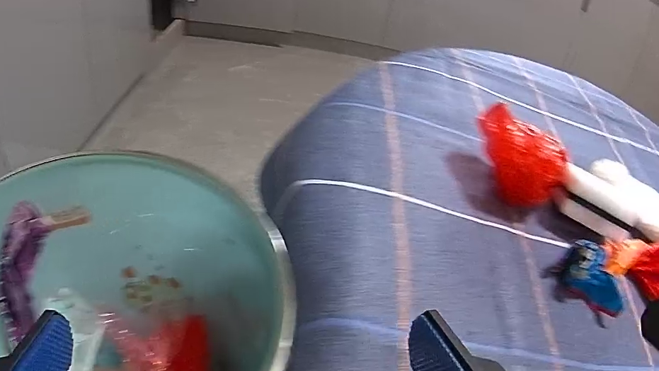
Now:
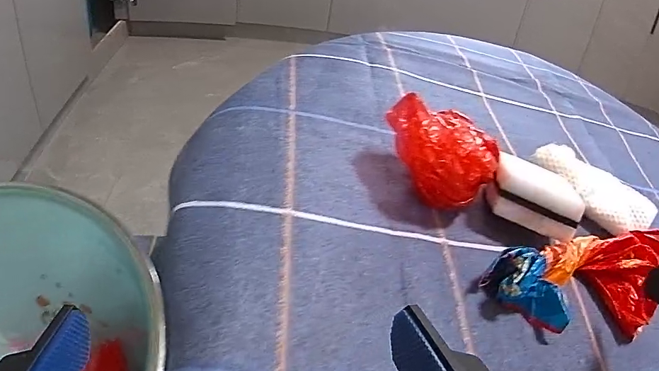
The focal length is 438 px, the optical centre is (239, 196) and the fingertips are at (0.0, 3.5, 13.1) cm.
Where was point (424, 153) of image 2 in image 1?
[510, 154]
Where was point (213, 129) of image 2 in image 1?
[321, 120]
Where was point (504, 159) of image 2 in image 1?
[570, 167]
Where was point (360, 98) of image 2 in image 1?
[446, 106]
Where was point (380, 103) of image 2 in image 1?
[462, 112]
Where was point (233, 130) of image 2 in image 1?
[342, 122]
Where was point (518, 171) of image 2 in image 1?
[583, 177]
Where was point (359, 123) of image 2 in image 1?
[446, 127]
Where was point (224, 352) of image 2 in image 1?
[357, 306]
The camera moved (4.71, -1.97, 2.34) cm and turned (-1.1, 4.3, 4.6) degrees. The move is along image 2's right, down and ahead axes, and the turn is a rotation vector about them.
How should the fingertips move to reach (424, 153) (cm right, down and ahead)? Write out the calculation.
Same point in image 1: (510, 154)
Lens distortion: too large to triangulate
Depth by eye ≈ 21.6 cm
Right of the camera ≈ 9.7 cm
Down from the camera ≈ -2.3 cm
From the fingertips = (right, down, depth) - fingertips = (9.7, -2.3, 21.6) - (0.0, 3.5, 13.1) = (9.7, -5.8, 8.5) cm
Between the fingers? no
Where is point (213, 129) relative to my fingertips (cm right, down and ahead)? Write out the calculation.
Same point in image 1: (321, 120)
Lens distortion: small
With the camera's turn undone = (321, 120) rotated by (1.1, -4.3, -4.6) degrees = (281, 107)
Disparity in x = 281 - 213 = 68 px
Pixels from centre = 281 - 239 = 42 px
Depth = (focal length * move right - pixels from centre * move ahead) / disparity = (438 * 4.71 - 42 * 2.34) / 68 = (2062.98 - 98.28) / 68 = 1964.7 / 68 = 28.9 cm
Right of the camera = (x - centre x) * depth / focal length = (213 - 239) * 28.9 / 438 = -1.7 cm
Down from the camera = (y - centre y) * depth / focal length = (129 - 196) * 28.9 / 438 = -4.4 cm
From the fingertips = (right, down, depth) - fingertips = (-1.7, -4.4, 28.9) - (0.0, 3.5, 13.1) = (-1.7, -7.9, 15.8) cm
Between the fingers? no
